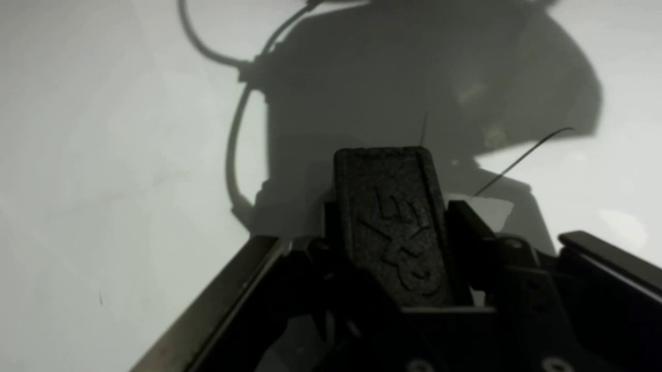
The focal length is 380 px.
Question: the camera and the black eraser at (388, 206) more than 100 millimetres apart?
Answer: yes

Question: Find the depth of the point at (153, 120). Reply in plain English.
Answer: Close to 246 millimetres.

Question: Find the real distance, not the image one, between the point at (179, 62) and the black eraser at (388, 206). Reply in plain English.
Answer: Just about 202 millimetres.

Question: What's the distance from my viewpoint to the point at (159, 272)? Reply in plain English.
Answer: That's 193 millimetres.

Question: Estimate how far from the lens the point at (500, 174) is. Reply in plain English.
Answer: Looks like 221 millimetres.

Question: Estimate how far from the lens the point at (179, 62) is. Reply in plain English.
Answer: Approximately 276 millimetres.

